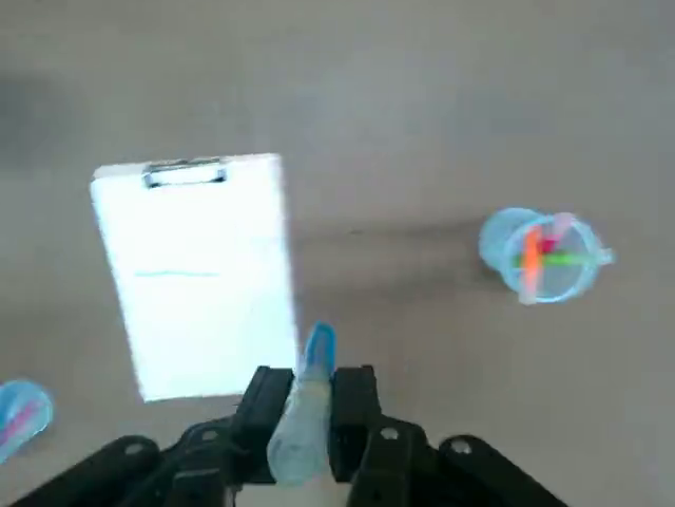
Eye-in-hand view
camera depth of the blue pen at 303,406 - 11.7 centimeters
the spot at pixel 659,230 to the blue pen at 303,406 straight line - 54.8 centimeters
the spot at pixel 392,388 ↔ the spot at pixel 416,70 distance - 39.4 centimeters
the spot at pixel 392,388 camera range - 54.6 centimeters
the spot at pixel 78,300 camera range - 52.2 centimeters
